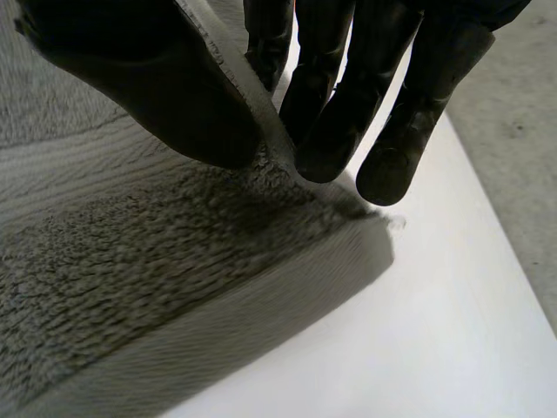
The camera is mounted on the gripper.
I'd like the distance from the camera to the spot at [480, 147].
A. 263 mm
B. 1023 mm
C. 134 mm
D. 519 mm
D
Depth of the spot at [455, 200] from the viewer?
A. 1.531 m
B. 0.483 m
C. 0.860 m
B
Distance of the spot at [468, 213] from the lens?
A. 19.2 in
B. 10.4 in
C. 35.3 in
A
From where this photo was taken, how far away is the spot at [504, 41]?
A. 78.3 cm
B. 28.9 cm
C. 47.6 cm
C
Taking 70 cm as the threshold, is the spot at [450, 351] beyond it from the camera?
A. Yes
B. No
B
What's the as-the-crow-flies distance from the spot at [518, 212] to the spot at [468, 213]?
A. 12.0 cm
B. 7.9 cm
B
